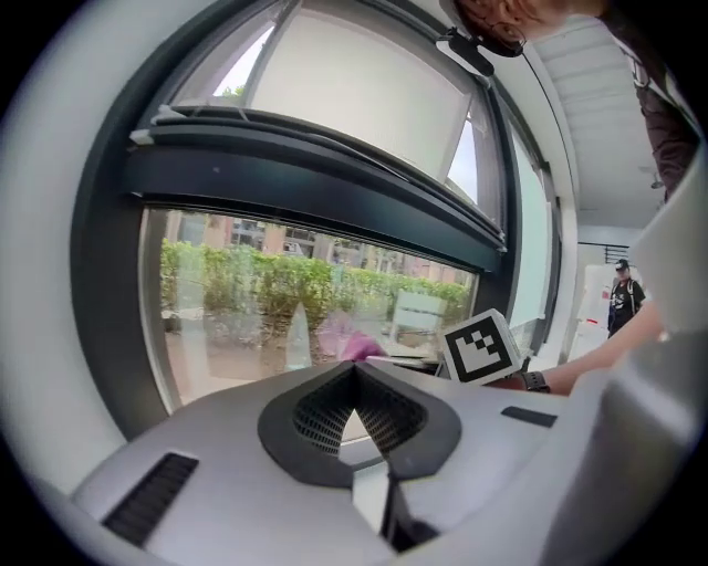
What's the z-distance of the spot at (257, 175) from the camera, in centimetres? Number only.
16.6

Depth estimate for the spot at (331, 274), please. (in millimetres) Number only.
325

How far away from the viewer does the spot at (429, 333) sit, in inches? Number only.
17.6

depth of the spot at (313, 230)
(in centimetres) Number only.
27.2

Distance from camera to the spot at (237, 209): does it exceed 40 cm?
No.

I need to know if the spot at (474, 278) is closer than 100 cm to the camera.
Yes.

